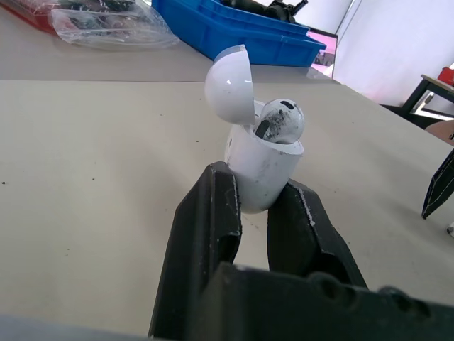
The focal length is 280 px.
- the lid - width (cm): 1.3
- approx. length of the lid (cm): 2.1
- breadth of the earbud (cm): 1.2
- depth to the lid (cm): 7.4
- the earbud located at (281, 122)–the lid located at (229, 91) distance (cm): 1.6
